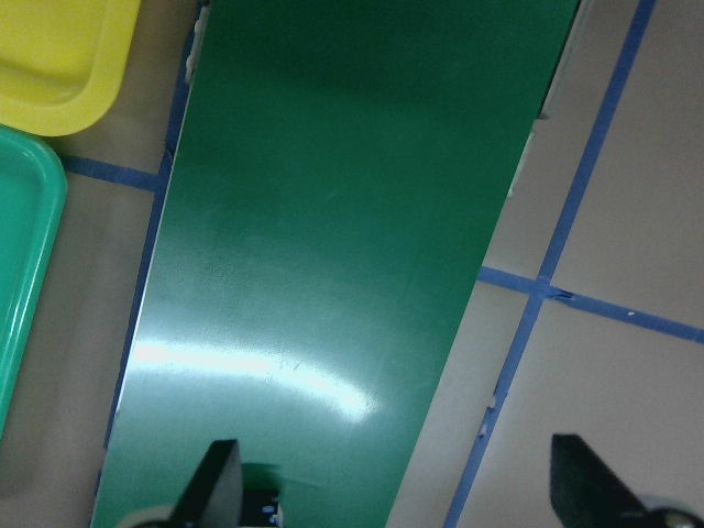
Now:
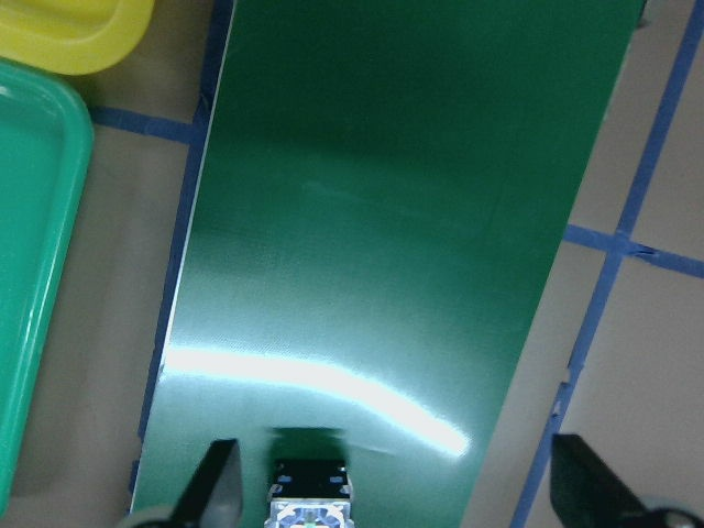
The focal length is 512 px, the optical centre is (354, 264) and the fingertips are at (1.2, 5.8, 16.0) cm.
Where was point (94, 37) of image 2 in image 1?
[67, 105]
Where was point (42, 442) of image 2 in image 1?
[16, 449]
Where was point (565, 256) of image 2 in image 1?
[492, 298]
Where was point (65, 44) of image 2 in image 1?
[41, 110]
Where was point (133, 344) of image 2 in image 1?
[101, 367]
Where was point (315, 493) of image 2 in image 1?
[248, 520]
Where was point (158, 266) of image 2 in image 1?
[125, 298]
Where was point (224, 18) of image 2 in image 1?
[186, 86]
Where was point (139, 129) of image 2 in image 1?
[109, 178]
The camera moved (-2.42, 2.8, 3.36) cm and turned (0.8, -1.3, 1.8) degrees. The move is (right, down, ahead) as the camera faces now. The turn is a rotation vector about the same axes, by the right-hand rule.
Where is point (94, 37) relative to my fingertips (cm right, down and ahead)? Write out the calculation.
Match in image 1: (67, 105)
Lens distortion: small
Without the rotation = (67, 105) rotated by (-0.8, 1.3, -1.8) degrees = (79, 123)
Disparity in y = 123 - 37 = 86 px
Pixels from centre = 123 - 264 = -141 px
Depth = (focal length * move down - pixels from centre * move ahead) / disparity = (512 * 2.8 - (-141) * 3.36) / 86 = (1433.6 - (-473.76)) / 86 = 1907.36 / 86 = 22.2 cm
Right of the camera = (x - centre x) * depth / focal length = (94 - 354) * 22.2 / 512 = -11.3 cm
Down from the camera = (y - centre y) * depth / focal length = (37 - 264) * 22.2 / 512 = -9.8 cm
From the fingertips = (right, down, depth) - fingertips = (-11.3, -9.8, 22.2) - (1.2, 5.8, 16.0) = (-12.5, -15.6, 6.2) cm
Between the fingers? no
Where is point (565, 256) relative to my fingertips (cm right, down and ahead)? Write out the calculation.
Match in image 1: (492, 298)
Lens distortion: small
Without the rotation = (492, 298) rotated by (-0.8, 1.3, -1.8) degrees = (506, 301)
Disparity in x = 506 - 565 = -59 px
Pixels from centre = 506 - 354 = 152 px
Depth = (focal length * move right - pixels from centre * move ahead) / disparity = (512 * (-2.42) - 152 * 3.36) / (-59) = (-1239.04 - 510.72) / (-59) = -1749.76 / (-59) = 29.7 cm
Right of the camera = (x - centre x) * depth / focal length = (565 - 354) * 29.7 / 512 = 12.2 cm
Down from the camera = (y - centre y) * depth / focal length = (256 - 264) * 29.7 / 512 = -0.5 cm
From the fingertips = (right, down, depth) - fingertips = (12.2, -0.5, 29.7) - (1.2, 5.8, 16.0) = (11.0, -6.3, 13.7) cm
Between the fingers? no
